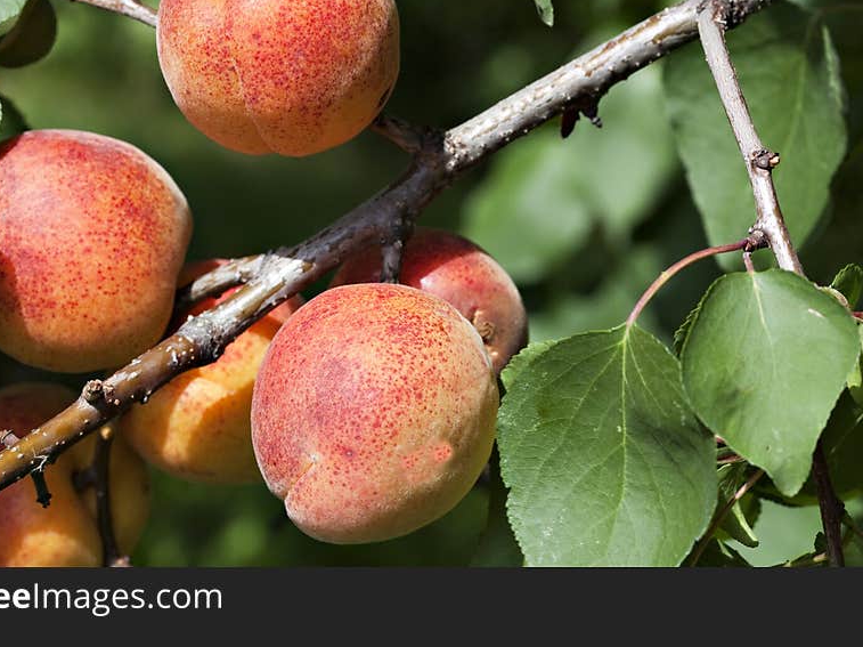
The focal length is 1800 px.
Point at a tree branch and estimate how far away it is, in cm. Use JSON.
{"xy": [766, 223], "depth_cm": 33.9}
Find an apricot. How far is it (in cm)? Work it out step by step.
Position in the image: (372, 411)
Edge pixels: (319, 539), (422, 292)
Apparent size = √((422 - 319)² + (539 - 292)²) = 268 px
Physical size ≈ 5.1 cm
Depth = focal length × physical size / apparent size = 1800 × 5.1 / 268 = 34.3 cm
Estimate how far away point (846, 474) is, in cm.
37.5
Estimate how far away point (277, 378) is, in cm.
35.3
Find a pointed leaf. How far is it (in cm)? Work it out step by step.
Position in the image: (603, 453)
Edge pixels: (569, 339), (637, 565)
Apparent size = √((637 - 569)² + (565 - 339)²) = 236 px
Physical size ≈ 4.4 cm
Depth = focal length × physical size / apparent size = 1800 × 4.4 / 236 = 33.6 cm
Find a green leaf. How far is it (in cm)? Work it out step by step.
Position in the image: (776, 113)
Edge pixels: (731, 268), (786, 3)
Apparent size = √((786 - 731)² + (268 - 3)²) = 271 px
Physical size ≈ 6.9 cm
Depth = focal length × physical size / apparent size = 1800 × 6.9 / 271 = 45.8 cm
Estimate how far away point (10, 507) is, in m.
0.404
